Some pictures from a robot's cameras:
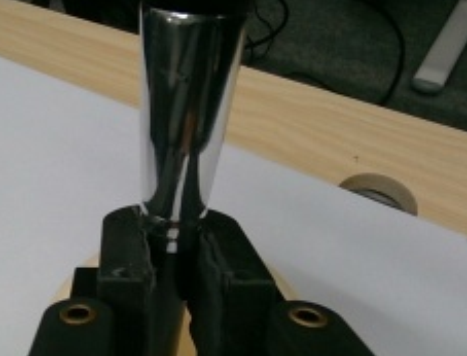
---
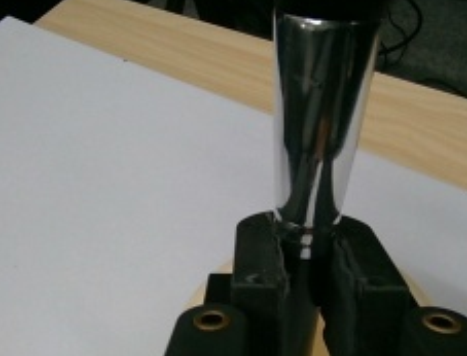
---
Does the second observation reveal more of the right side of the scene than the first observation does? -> no
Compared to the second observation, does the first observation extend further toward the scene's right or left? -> right
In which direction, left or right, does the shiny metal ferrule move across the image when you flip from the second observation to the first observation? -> left
